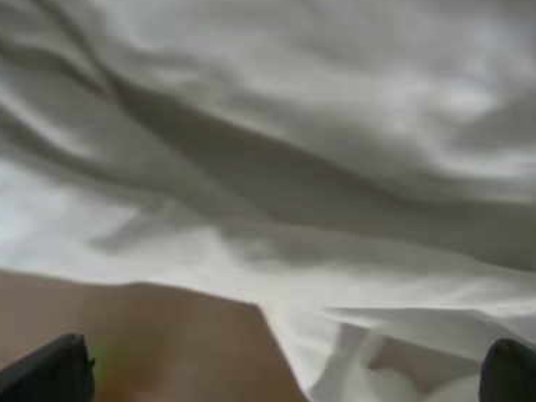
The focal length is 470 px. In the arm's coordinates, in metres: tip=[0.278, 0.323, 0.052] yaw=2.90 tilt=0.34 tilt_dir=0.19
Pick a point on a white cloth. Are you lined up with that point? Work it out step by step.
White cloth: pixel (387, 134)
Going straight down, the gripper lands at: (328, 251)
Error right in the picture ≈ 0.009 m
Error up in the picture ≈ 0.025 m
Picture right, in the arm's axes = (cos(yaw), sin(yaw)) = (cos(2.90), sin(2.90)) = (-0.971, 0.239)
Picture up, in the arm's axes = (-sin(yaw), cos(yaw)) = (-0.239, -0.971)
Move = error right × picture right + error up × picture up = 0.009 × (-0.971, 0.239) + 0.025 × (-0.239, -0.971) = (-0.015, -0.022) m
Target = tip + move = (0.278, 0.323) + (-0.015, -0.022) = (0.263, 0.301) m
Distance to move = √((-0.015)² + (-0.022)²) = 0.027 m
Lined up (within 0.02 m)? 0.027 ≥ 0.02, so no
